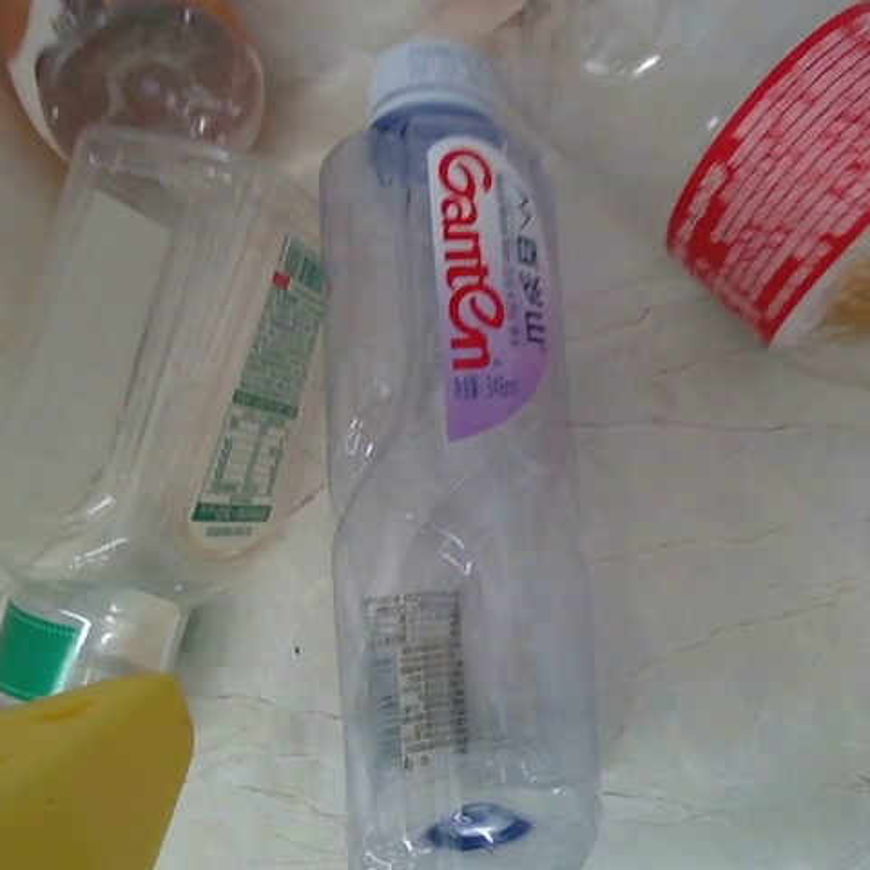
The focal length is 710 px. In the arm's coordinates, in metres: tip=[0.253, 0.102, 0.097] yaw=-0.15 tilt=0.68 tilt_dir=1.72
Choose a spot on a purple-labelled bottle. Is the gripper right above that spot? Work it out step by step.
Purple-labelled bottle: pixel (464, 526)
Going straight down, the gripper lands at: (619, 642)
Gap right in the image ≈ -0.026 m
Gap up in the image ≈ 0.026 m
Image right, in the arm's axes = (cos(yaw), sin(yaw)) = (cos(-0.15), sin(-0.15)) = (0.989, -0.149)
Image up, in the arm's axes = (-sin(yaw), cos(yaw)) = (0.149, 0.989)
Move = gap right × image right + gap up × image up = -0.026 × (0.989, -0.149) + 0.026 × (0.149, 0.989) = (-0.022, 0.030) m
Goal = tip + move = (0.253, 0.102) + (-0.022, 0.030) = (0.231, 0.132) m
Distance to move = √((-0.022)² + 0.030²) = 0.037 m
Lined up (within 0.02 m)? 0.037 ≥ 0.02, so no
